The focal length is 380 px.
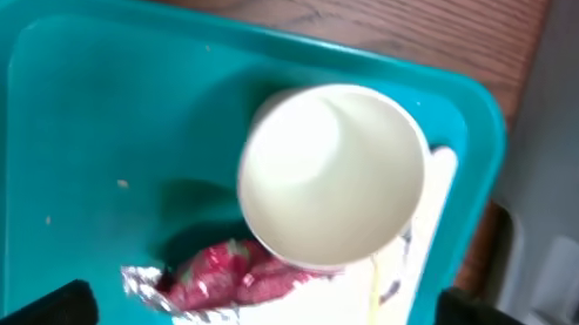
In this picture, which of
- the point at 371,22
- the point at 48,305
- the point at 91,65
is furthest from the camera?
the point at 371,22

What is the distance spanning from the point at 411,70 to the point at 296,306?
14.8 centimetres

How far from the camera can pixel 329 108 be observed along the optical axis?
0.708 ft

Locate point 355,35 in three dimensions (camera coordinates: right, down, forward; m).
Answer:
(0.037, -0.071, 0.217)

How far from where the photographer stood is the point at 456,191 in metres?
0.252

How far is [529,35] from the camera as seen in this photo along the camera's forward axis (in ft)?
0.772

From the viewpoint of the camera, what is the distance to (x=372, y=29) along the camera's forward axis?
8.59 inches

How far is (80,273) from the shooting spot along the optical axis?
0.230 meters

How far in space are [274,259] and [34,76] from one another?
15.8cm

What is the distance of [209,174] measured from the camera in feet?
0.737

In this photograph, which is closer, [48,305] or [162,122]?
[48,305]

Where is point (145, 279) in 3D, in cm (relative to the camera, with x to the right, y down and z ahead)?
(-9.1, 7.4, 23.5)

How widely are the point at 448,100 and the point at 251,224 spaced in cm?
15.3

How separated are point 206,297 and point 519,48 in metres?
0.234

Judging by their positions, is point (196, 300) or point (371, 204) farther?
point (196, 300)

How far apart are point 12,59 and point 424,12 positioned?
0.736 ft

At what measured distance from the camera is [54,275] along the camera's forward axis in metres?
0.228

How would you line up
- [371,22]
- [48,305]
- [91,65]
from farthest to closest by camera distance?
[371,22], [91,65], [48,305]

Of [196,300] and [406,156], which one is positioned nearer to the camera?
[406,156]

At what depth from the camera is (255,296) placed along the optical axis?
7.45 inches

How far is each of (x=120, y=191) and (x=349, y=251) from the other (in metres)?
0.138

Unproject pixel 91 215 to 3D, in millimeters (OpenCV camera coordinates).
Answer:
(-118, 32, 220)

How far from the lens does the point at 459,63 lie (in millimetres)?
233
